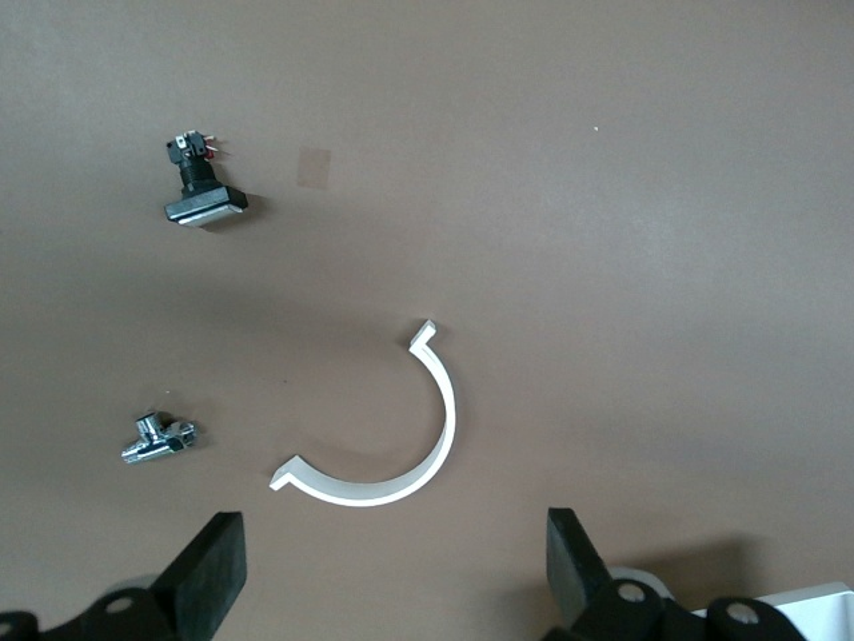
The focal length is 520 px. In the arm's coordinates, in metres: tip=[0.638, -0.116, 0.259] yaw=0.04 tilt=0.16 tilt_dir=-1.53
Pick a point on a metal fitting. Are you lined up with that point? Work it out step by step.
Metal fitting: pixel (158, 441)
Where the gripper would land: (418, 321)
Gap right in the image ≈ -0.219 m
Gap up in the image ≈ -0.092 m
Image right, in the arm's axes = (cos(yaw), sin(yaw)) = (cos(0.04), sin(0.04)) = (0.999, 0.040)
Image up, in the arm's axes = (-sin(yaw), cos(yaw)) = (-0.040, 0.999)
Move = gap right × image right + gap up × image up = -0.219 × (0.999, 0.040) + (-0.092) × (-0.040, 0.999) = (-0.215, -0.101) m
Goal = tip + move = (0.638, -0.116) + (-0.215, -0.101) = (0.423, -0.217) m
Distance to move = √((-0.215)² + (-0.101)²) = 0.238 m
Lined up (within 0.02 m)? 0.238 ≥ 0.02, so no
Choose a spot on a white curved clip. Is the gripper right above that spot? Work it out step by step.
White curved clip: pixel (334, 490)
Where the gripper would land: (418, 321)
Gap right in the image ≈ -0.076 m
Gap up in the image ≈ -0.145 m
Image right, in the arm's axes = (cos(yaw), sin(yaw)) = (cos(0.04), sin(0.04)) = (0.999, 0.040)
Image up, in the arm's axes = (-sin(yaw), cos(yaw)) = (-0.040, 0.999)
Move = gap right × image right + gap up × image up = -0.076 × (0.999, 0.040) + (-0.145) × (-0.040, 0.999) = (-0.070, -0.148) m
Goal = tip + move = (0.638, -0.116) + (-0.070, -0.148) = (0.568, -0.264) m
Distance to move = √((-0.070)² + (-0.148)²) = 0.164 m
Lined up (within 0.02 m)? 0.164 ≥ 0.02, so no
